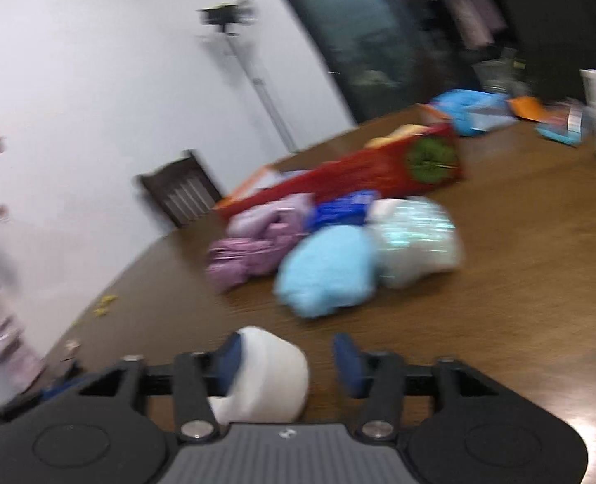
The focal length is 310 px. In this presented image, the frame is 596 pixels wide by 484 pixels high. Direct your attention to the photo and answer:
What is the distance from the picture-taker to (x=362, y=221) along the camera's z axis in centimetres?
30.9

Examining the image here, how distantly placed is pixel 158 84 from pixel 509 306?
156.4cm

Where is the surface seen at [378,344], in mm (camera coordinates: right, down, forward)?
(50, 62, 176)

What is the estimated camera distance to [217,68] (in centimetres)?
177.2

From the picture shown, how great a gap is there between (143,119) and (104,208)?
0.480m

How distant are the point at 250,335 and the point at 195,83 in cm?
176.5

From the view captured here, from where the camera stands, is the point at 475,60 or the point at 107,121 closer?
the point at 107,121

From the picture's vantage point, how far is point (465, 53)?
8.161 feet

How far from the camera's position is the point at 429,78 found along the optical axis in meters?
1.309

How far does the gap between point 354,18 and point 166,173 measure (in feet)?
5.195

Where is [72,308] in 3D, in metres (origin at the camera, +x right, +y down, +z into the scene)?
(-0.621, 0.170, 0.664)

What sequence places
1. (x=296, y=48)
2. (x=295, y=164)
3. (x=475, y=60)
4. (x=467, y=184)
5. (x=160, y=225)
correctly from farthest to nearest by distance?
1. (x=475, y=60)
2. (x=296, y=48)
3. (x=160, y=225)
4. (x=295, y=164)
5. (x=467, y=184)

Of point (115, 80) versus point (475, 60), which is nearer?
point (115, 80)

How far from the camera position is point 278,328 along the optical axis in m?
0.240

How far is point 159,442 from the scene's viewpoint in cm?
4.4

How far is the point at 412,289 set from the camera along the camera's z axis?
0.204 meters

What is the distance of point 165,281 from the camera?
1.686 feet

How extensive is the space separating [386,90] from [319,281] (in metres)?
2.021

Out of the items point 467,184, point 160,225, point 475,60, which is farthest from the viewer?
point 475,60

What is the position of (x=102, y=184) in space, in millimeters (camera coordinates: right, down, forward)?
(-647, -207, 863)

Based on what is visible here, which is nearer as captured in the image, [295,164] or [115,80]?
[295,164]

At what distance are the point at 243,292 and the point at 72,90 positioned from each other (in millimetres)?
1078

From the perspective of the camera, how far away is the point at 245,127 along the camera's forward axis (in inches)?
74.17
